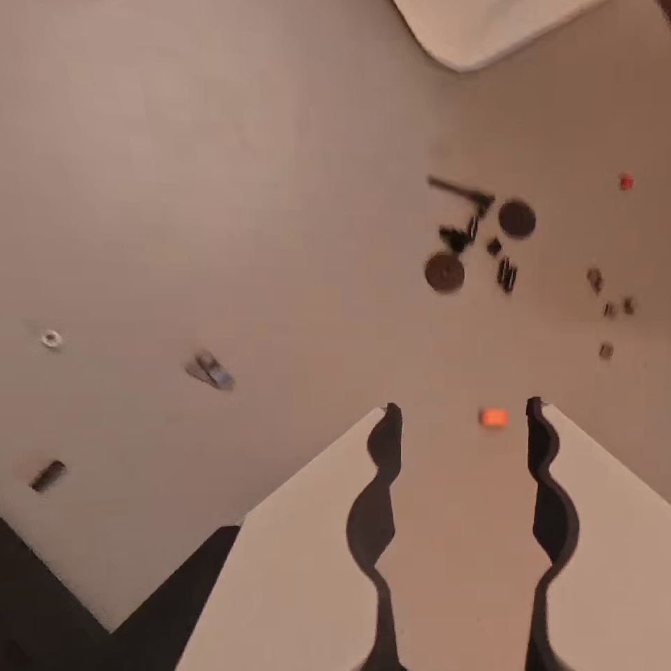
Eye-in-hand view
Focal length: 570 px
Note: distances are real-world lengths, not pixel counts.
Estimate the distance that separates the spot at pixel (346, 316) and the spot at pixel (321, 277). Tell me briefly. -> Around 2.5cm, point to point.
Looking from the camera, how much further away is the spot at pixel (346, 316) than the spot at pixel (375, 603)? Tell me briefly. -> Around 26.3cm, I think.
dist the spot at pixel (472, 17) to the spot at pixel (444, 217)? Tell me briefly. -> Around 12.3cm, point to point.
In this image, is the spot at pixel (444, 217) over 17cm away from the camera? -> Yep
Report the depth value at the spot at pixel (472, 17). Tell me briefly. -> Close to 38.2cm.
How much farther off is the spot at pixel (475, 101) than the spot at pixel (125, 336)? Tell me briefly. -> Looks like 5.3cm.
